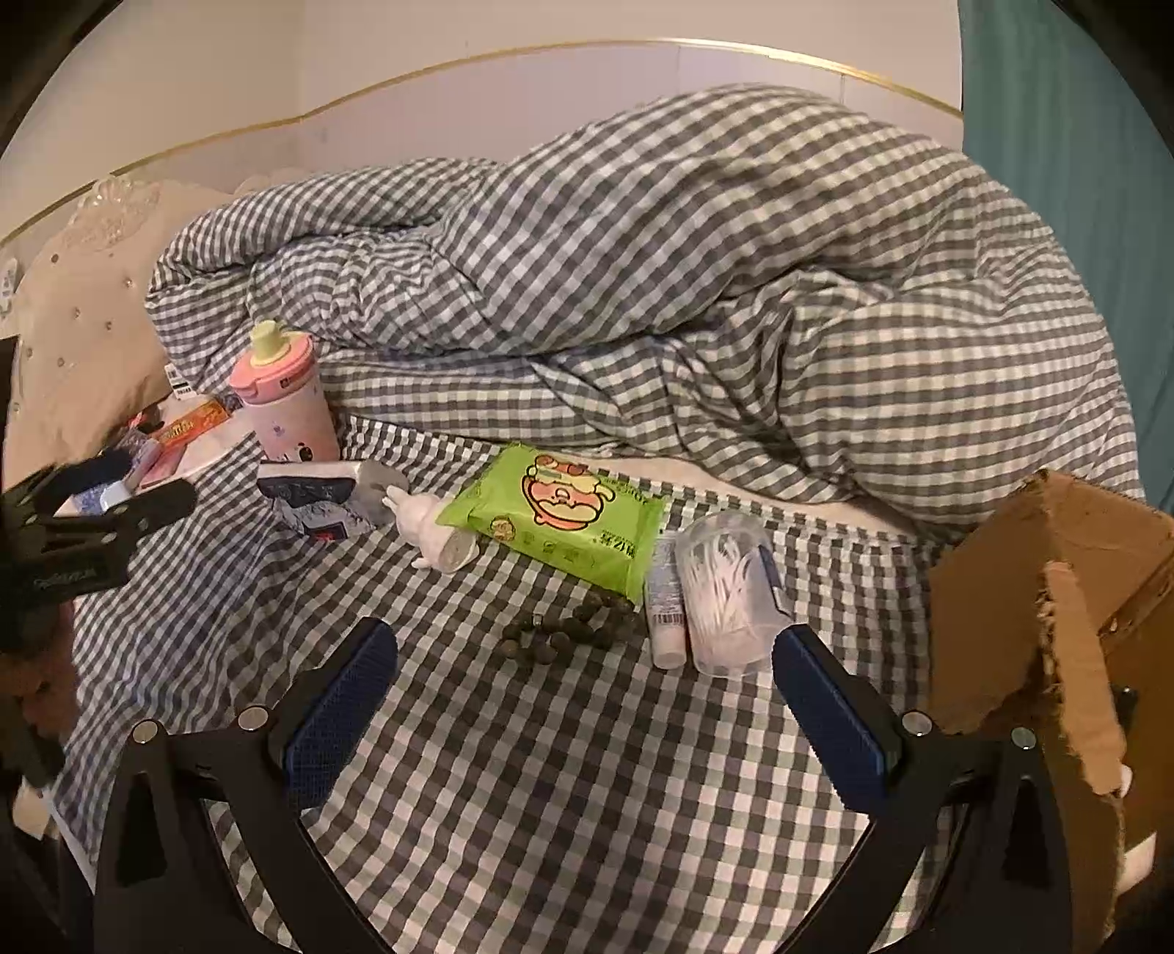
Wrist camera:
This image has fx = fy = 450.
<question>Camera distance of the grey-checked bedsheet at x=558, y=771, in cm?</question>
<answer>20.7 cm</answer>
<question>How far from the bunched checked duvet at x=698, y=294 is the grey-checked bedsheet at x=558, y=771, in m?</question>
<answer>0.320 m</answer>
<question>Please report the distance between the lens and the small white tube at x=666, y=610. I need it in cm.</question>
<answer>27.2 cm</answer>
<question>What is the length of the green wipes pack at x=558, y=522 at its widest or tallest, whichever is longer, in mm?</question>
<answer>131 mm</answer>
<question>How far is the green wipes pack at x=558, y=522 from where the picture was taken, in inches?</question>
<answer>11.3 in</answer>
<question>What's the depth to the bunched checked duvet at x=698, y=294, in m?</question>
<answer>0.301 m</answer>
